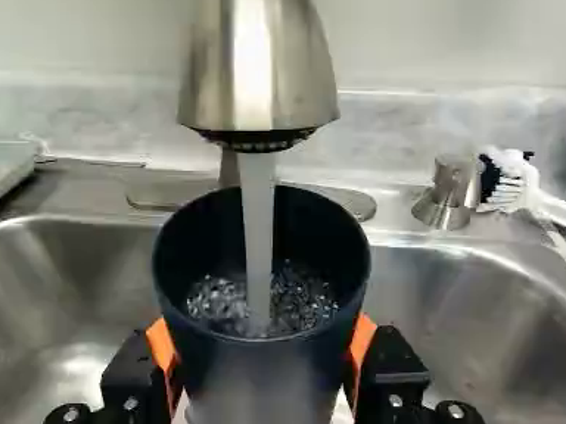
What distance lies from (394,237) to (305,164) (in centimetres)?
14.7

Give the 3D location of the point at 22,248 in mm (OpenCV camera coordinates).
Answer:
(-271, 37, 347)

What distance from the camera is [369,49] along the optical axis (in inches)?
15.34

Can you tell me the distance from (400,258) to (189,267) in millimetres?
248

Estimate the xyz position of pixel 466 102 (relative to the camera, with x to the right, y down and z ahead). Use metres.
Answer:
(0.186, -0.110, 0.385)

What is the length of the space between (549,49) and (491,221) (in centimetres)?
18.2

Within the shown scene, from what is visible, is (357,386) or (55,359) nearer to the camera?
(357,386)

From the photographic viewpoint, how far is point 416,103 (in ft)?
1.272

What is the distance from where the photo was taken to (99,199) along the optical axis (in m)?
0.371

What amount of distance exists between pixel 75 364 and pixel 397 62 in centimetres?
50.8

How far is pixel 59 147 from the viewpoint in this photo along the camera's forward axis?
440mm

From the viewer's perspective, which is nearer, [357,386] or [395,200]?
[357,386]

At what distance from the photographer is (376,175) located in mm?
422

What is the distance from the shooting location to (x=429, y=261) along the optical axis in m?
0.330

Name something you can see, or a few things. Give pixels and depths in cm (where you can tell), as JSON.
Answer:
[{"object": "faucet", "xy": [255, 37]}, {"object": "dark cup", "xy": [261, 390]}, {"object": "small metal knob", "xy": [447, 195], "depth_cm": 33.7}]

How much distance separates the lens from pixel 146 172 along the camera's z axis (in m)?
0.418

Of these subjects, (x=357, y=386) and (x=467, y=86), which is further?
(x=467, y=86)

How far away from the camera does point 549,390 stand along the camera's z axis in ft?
0.903
